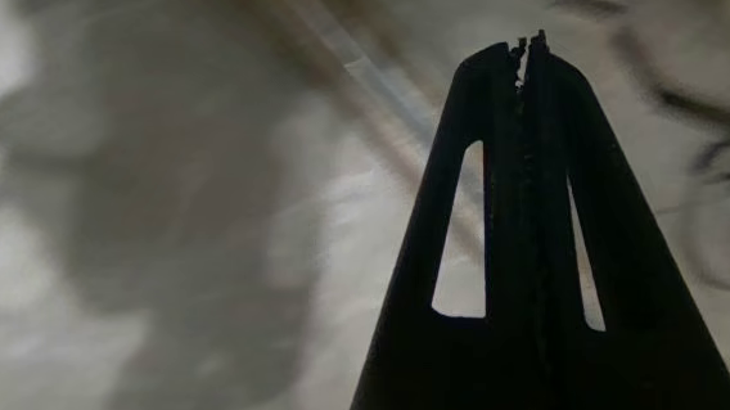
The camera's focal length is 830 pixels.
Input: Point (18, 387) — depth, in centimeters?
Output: 45.5cm
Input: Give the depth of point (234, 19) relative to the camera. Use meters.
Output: 0.432m
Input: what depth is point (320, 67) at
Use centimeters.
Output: 45.3cm
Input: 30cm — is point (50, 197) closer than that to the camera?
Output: No
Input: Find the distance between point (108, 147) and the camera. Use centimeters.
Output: 43.0cm
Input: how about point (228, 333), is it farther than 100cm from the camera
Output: No
